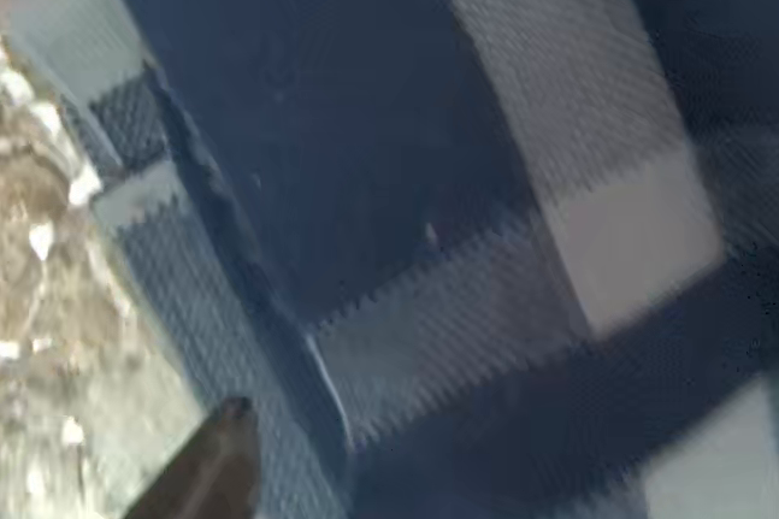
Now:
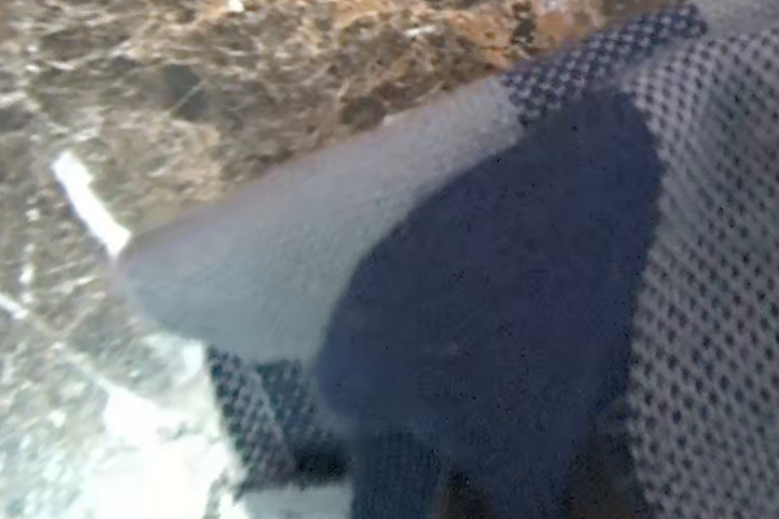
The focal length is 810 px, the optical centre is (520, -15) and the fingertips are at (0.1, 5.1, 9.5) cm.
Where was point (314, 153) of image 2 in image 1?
out of view
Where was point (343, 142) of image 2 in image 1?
out of view
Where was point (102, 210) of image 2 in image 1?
out of view
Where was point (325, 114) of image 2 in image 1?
out of view
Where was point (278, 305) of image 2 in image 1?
[101, 34]
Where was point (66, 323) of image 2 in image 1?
out of view
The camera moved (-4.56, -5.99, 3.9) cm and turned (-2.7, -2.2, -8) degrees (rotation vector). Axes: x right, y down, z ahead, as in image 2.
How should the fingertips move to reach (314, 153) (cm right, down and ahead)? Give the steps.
In image 1: out of view, so can't triangulate
Estimated depth ≈ 13.6 cm
Right of the camera ≈ -3.5 cm
Down from the camera ≈ 2.6 cm
From the fingertips = (right, down, depth) − fingertips = (-3.5, 2.6, 13.6) − (0.1, 5.1, 9.5) = (-3.6, -2.5, 4.1) cm
Would closing now pinch that exact spot? no
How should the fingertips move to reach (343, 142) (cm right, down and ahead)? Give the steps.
In image 1: out of view, so can't triangulate
Estimated depth ≈ 13.7 cm
Right of the camera ≈ -3.0 cm
Down from the camera ≈ 2.5 cm
From the fingertips = (right, down, depth) − fingertips = (-3.0, 2.5, 13.7) − (0.1, 5.1, 9.5) = (-3.1, -2.6, 4.2) cm
Would closing now pinch that exact spot? no
